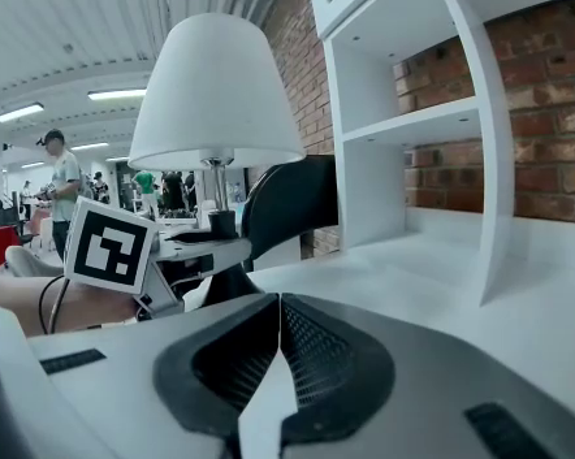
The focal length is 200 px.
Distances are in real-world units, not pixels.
point (119, 90) to point (333, 22) straight line - 3458mm
lens-to-point (276, 57) distance - 1133mm
point (359, 118) → point (293, 24) length - 1149mm
d(point (165, 295), point (314, 122)) - 1006mm
point (165, 295) or point (359, 118) farther away - point (359, 118)
camera-to-point (293, 24) distance - 844mm
larger camera distance point (314, 122) or point (333, 22) - point (314, 122)
point (119, 90) camera depth - 1911mm
